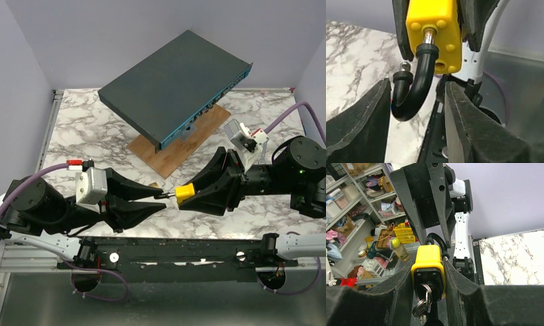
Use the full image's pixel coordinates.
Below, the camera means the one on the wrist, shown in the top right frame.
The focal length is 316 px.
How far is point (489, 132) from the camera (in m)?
0.086
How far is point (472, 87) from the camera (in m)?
0.591
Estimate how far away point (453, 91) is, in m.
0.127
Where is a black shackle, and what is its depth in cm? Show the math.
Position in the image: (425, 71)
Edges: (395, 117), (434, 32)
Size in the image = sqrt((434 - 395)^2 + (117 - 32)^2) = 94 px
Real size: about 4.3 cm
Depth = focal length * real size / size in the image = 316 * 4.3 / 94 = 14.5 cm
